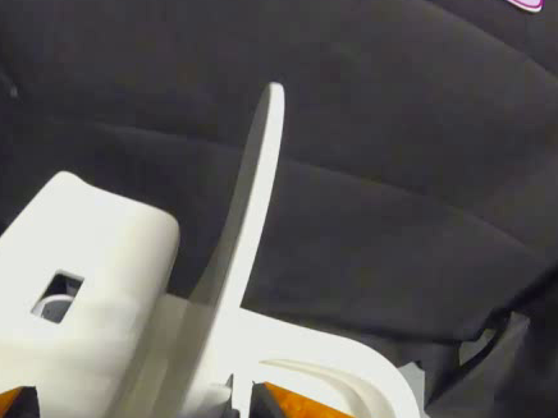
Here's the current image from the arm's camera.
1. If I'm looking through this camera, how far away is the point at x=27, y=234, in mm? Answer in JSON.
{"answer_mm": 404}
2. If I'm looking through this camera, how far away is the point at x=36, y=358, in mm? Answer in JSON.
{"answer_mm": 298}
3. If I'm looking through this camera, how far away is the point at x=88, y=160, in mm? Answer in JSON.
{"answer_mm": 690}
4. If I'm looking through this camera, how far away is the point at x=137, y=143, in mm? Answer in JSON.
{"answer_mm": 682}
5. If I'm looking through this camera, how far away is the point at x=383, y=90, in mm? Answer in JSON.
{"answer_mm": 647}
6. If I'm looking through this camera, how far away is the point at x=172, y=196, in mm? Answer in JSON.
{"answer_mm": 762}
